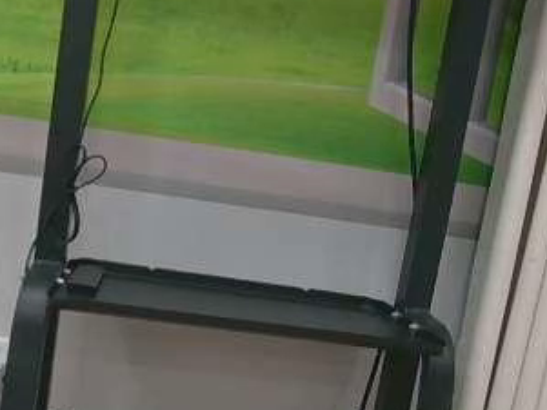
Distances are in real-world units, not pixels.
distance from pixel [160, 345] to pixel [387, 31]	59.1 centimeters
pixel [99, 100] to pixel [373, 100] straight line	41.2 centimeters
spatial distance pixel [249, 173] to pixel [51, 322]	37.3 centimeters
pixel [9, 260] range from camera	105.3 centimeters
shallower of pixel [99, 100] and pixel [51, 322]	Pixel [51, 322]
